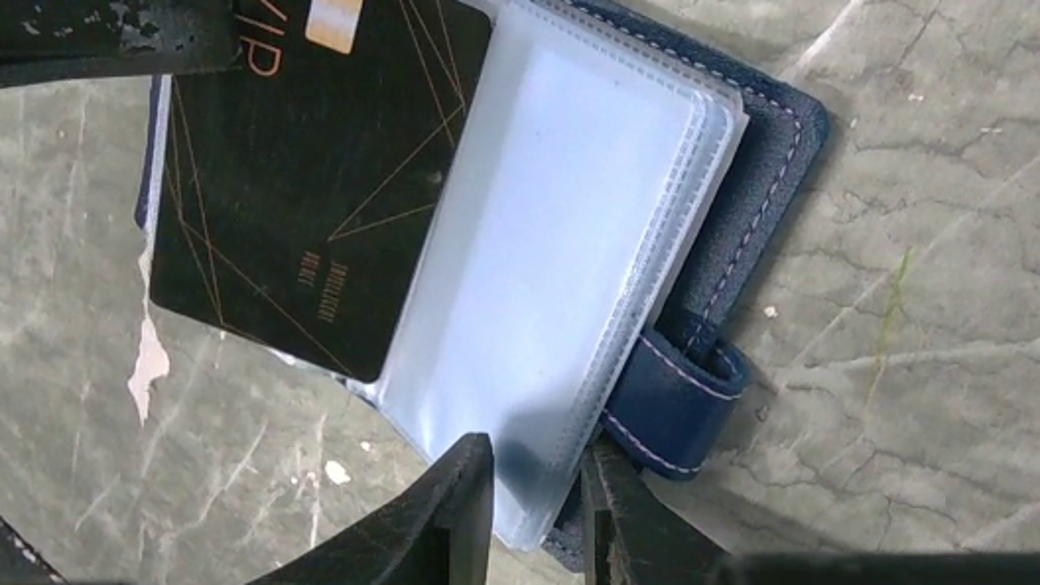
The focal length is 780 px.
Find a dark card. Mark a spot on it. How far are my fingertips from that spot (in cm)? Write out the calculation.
Where the fingertips would meet: at (550, 444), depth ≈ 14.9 cm
Dark card: at (308, 156), depth ≈ 15.3 cm
Ahead = object depth − fingertip depth = 15.3 − 14.9 = 0.4 cm
Right of the fingertips ≈ -4.8 cm
Down from the fingertips ≈ -5.7 cm
Distance = √(ahead² + right² + down²) = √(0.4² + (-4.8)² + (-5.7)²) = 7.5 cm
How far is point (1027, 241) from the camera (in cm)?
11.0
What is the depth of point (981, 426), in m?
0.119
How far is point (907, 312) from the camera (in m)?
0.121
